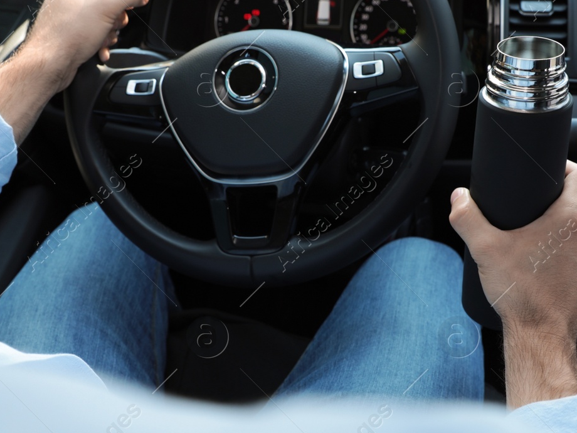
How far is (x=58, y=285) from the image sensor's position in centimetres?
106

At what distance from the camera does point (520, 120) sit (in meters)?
0.60

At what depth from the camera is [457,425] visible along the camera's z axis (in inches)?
15.5

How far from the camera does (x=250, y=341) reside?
4.18 feet

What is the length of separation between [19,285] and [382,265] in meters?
0.54

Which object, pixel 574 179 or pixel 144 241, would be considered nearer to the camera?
pixel 574 179

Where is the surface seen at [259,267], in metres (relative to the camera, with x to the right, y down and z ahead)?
(-0.04, 0.07, 0.96)

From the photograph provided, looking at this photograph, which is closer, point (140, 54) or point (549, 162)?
point (549, 162)

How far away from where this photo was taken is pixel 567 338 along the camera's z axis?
2.28 feet

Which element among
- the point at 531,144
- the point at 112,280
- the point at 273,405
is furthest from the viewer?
the point at 112,280

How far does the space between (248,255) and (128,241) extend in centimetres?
32

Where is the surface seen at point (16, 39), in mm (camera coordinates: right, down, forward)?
(-486, -317, 1333)

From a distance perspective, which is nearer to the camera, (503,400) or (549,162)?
(549,162)

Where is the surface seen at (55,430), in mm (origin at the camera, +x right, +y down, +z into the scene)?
(-118, 108, 377)

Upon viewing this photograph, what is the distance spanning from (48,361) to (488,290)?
1.37 feet

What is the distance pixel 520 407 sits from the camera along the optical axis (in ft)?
2.09

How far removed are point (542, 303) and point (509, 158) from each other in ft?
0.53

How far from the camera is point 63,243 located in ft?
3.82

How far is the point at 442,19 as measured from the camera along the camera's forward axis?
898mm

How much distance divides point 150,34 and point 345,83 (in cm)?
51

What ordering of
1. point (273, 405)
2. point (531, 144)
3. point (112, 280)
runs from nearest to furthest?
point (531, 144)
point (273, 405)
point (112, 280)

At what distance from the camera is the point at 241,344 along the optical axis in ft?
4.16

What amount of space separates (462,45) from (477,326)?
487 millimetres
